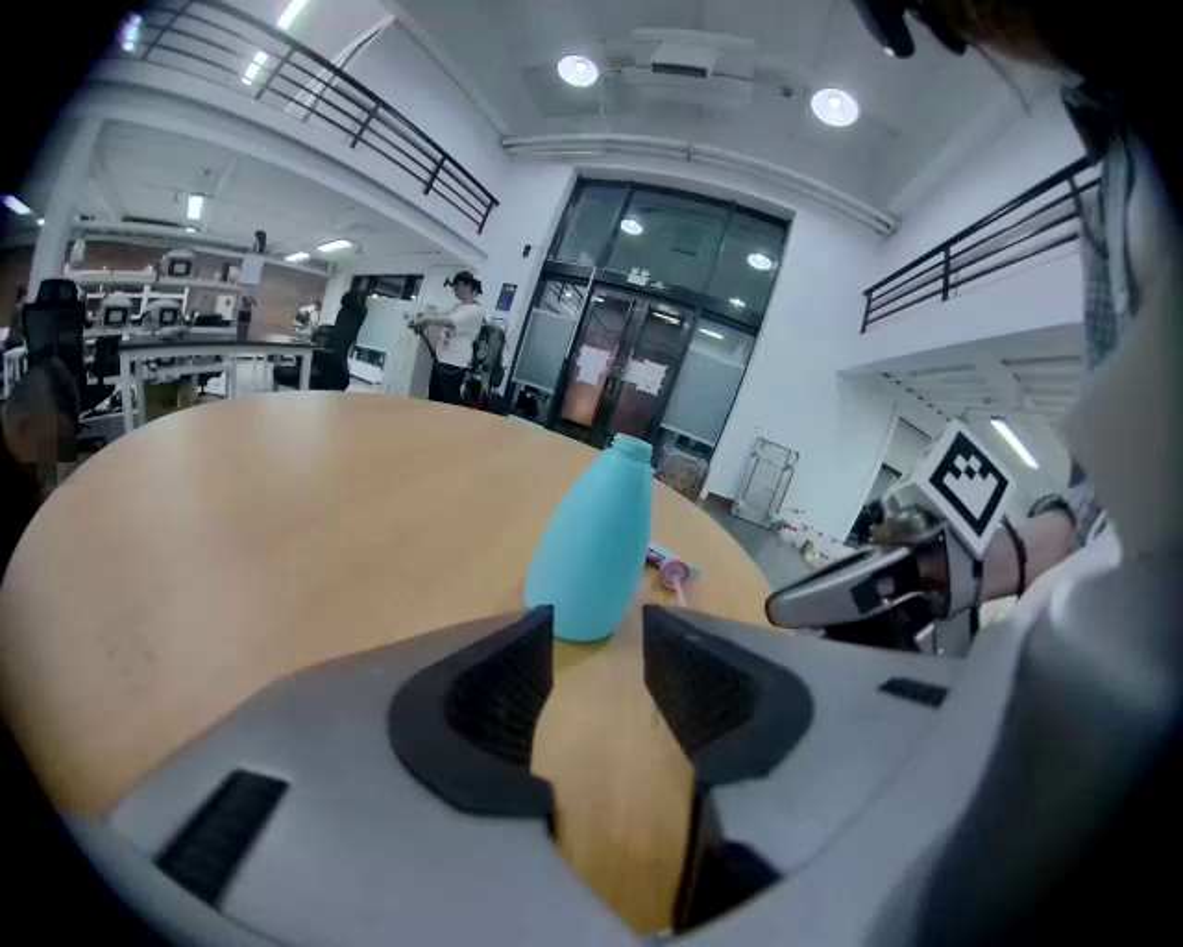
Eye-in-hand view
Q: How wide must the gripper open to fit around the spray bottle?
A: 7.6 cm
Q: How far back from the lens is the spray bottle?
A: 19.5 cm
